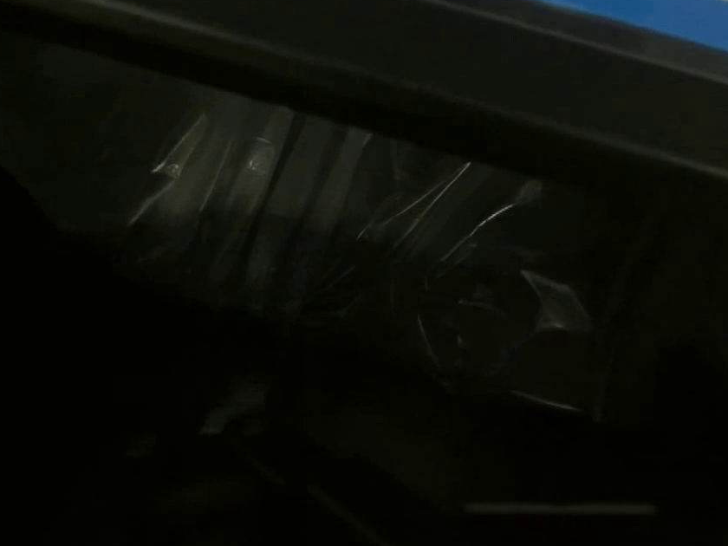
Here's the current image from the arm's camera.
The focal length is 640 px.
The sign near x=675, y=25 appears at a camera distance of 11.8 cm.
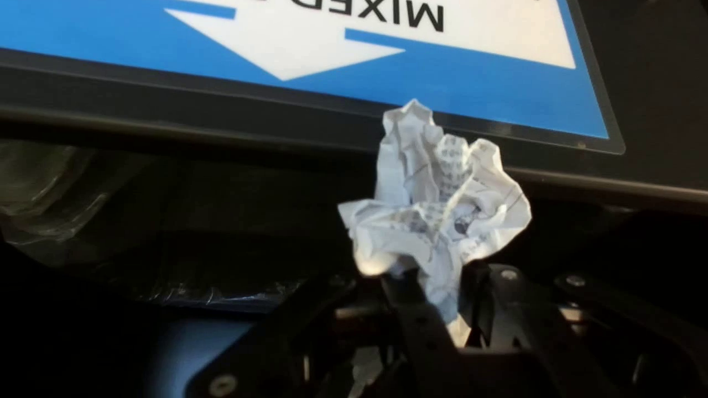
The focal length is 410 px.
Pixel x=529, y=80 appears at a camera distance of 18.5 cm.
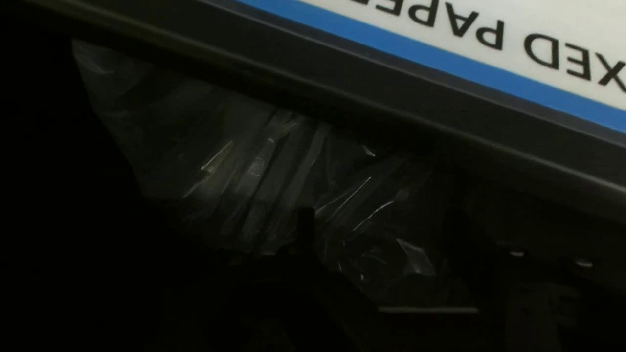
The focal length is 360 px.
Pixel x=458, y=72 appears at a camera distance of 13.3 cm.
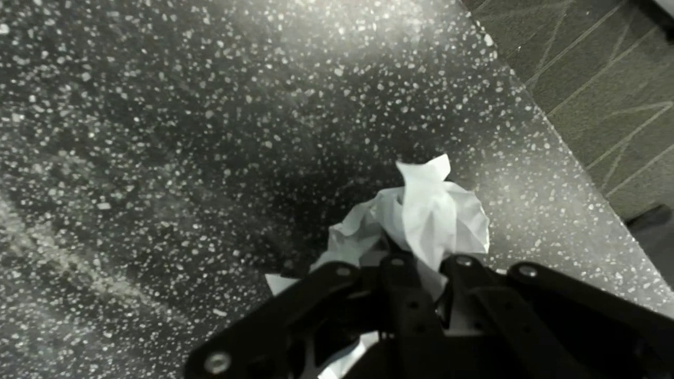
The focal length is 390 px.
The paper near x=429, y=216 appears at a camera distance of 14.1 cm.
